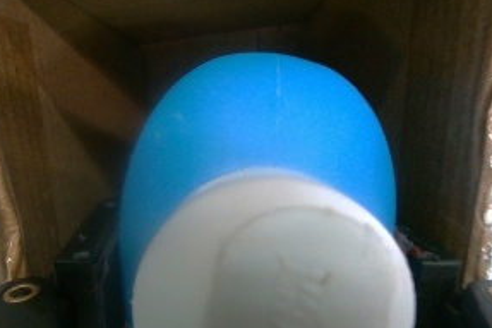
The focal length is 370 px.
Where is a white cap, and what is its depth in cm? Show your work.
Location: (275, 296)
Edges: (134, 285), (412, 285)
Apparent size = 412 - 134 = 278 px
Real size ~ 4.3 cm
Distance = focal length * real size / apparent size = 370 * 4.3 / 278 = 5.7 cm
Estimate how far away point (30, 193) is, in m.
0.08
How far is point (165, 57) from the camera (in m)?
0.23
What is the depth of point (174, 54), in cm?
23.0
